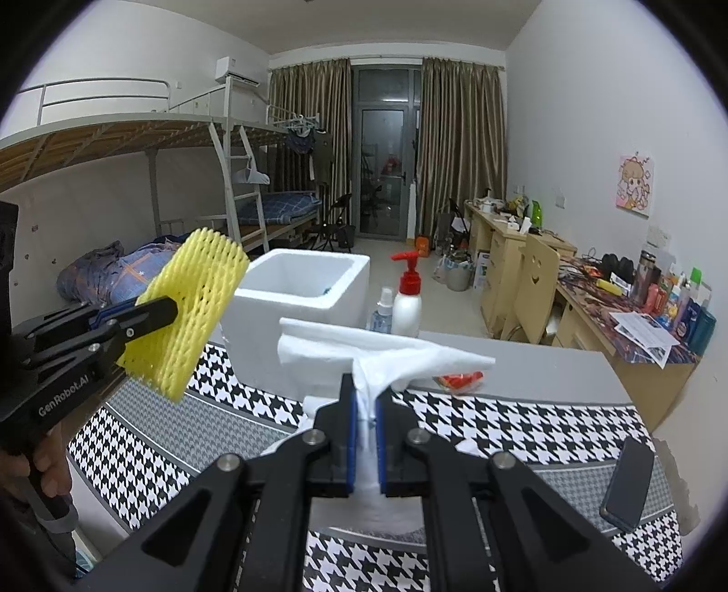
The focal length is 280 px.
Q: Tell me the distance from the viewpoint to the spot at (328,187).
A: Roughly 3.54 m.
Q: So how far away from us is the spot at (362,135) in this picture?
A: About 3.33 m from the camera.
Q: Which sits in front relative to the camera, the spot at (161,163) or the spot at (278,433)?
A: I'd say the spot at (278,433).
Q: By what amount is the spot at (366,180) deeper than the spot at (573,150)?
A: The gap is 2.29 m.
